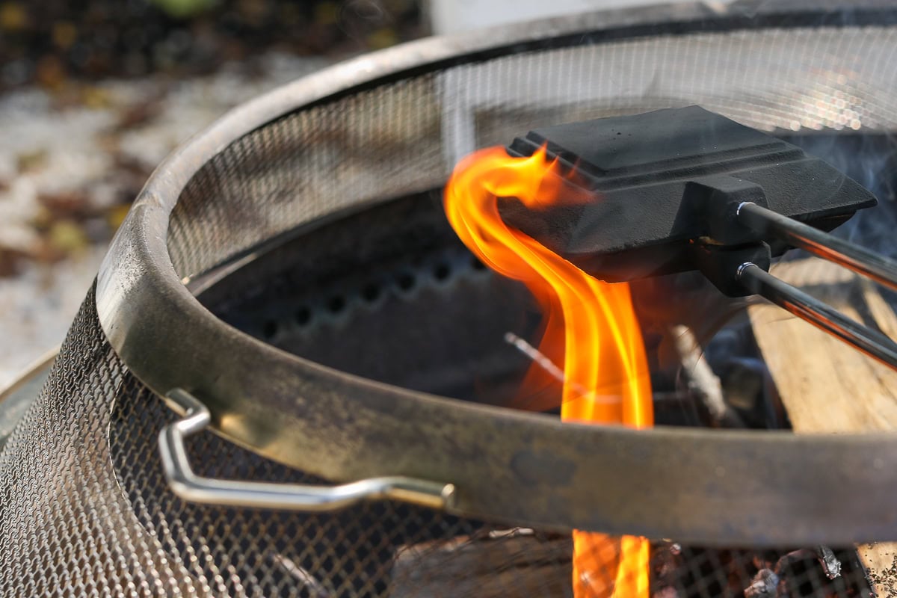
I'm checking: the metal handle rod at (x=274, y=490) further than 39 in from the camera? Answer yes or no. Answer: No
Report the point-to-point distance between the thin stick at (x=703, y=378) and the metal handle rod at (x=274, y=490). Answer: 14.7 in
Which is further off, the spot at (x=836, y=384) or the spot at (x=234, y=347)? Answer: The spot at (x=836, y=384)
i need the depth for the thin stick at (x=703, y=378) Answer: 32.2 in
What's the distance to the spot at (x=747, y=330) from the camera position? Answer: 31.9 in
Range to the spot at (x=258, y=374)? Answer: 21.5 in
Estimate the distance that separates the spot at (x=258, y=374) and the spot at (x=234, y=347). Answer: 0.7 in
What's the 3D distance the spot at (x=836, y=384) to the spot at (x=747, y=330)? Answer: 2.7 in
